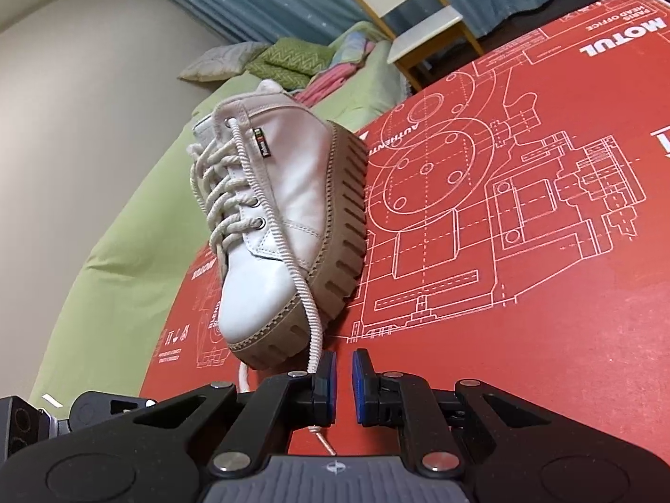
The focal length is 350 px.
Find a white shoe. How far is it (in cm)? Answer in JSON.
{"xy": [284, 195], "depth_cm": 23.8}
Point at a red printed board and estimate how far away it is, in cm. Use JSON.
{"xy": [529, 312], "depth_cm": 13.9}
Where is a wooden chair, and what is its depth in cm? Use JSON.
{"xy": [429, 30], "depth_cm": 121.5}
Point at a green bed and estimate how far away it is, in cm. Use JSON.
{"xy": [119, 242], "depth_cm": 102.2}
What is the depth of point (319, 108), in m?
1.623
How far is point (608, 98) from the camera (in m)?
0.144
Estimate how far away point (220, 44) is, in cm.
200.0
